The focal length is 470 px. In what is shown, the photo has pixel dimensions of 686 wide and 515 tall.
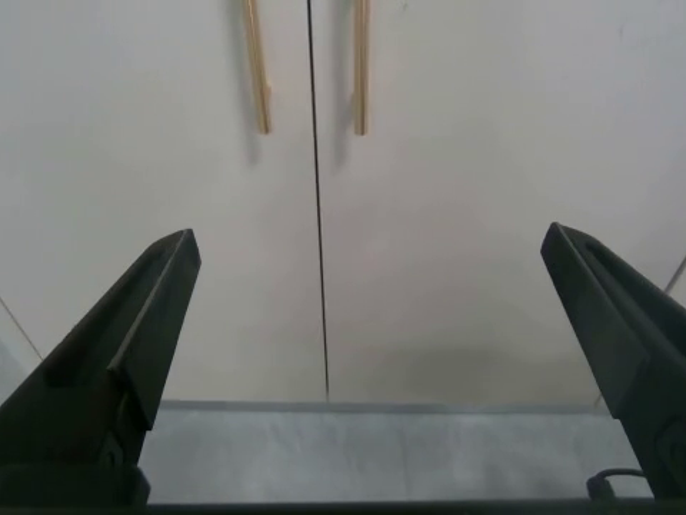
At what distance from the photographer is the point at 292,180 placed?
0.433 metres

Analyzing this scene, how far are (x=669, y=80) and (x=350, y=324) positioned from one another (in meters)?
0.392

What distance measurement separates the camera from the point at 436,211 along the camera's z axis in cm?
45.8

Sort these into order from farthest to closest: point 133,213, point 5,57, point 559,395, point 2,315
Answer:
point 559,395 > point 2,315 > point 133,213 > point 5,57

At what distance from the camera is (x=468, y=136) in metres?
0.404

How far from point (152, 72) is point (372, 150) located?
0.622 ft

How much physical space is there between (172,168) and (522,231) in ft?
1.138

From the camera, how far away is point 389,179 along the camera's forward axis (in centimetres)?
43.3

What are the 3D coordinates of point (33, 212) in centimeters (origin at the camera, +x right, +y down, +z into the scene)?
(-30.6, -4.4, 45.1)

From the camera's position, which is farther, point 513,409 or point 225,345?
point 513,409

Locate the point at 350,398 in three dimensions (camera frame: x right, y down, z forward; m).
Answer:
(0.010, 0.210, 0.689)

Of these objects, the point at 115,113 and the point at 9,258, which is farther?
the point at 9,258

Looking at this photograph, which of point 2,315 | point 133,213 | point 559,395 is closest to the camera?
point 133,213

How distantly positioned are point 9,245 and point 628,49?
23.56 inches

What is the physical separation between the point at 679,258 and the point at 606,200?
132mm

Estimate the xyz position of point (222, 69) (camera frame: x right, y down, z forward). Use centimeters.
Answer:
(-9.5, -14.7, 36.2)

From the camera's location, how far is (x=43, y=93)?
37.3cm

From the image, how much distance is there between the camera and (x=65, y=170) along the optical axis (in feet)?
1.379

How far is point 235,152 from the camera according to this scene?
41.1 cm

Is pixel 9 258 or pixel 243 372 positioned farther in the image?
pixel 243 372

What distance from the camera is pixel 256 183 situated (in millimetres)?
435

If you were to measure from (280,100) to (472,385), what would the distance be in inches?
19.13

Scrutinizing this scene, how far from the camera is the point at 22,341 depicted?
581 millimetres
